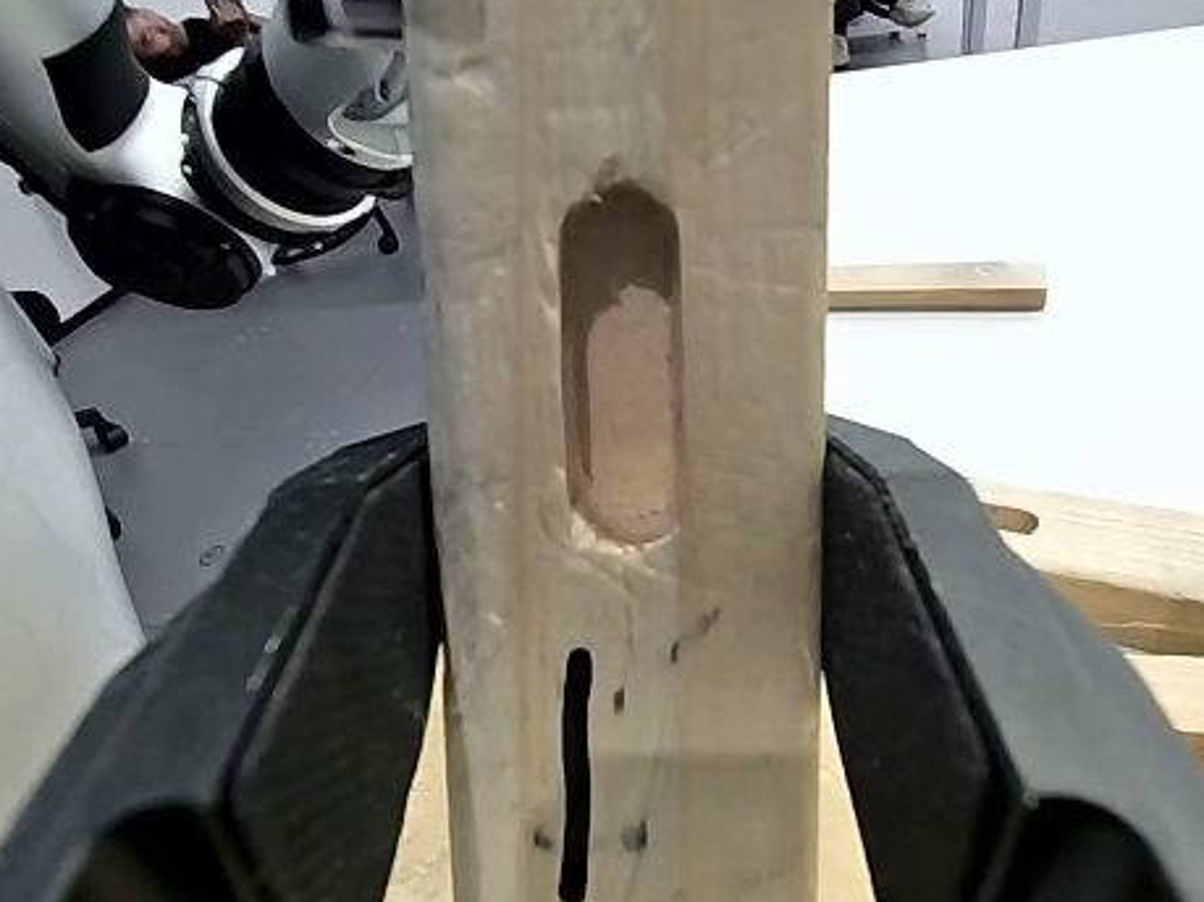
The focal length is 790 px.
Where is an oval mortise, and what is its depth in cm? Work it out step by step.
Location: (625, 363)
Edges: (620, 184), (620, 544)
Apparent size = 544 - 184 = 360 px
Actual size ≈ 3.6 cm
Depth = focal length * actual size / apparent size = 790 * 3.6 / 360 = 7.9 cm
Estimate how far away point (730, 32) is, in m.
0.07
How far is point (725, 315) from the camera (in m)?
0.08
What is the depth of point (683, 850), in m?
0.08
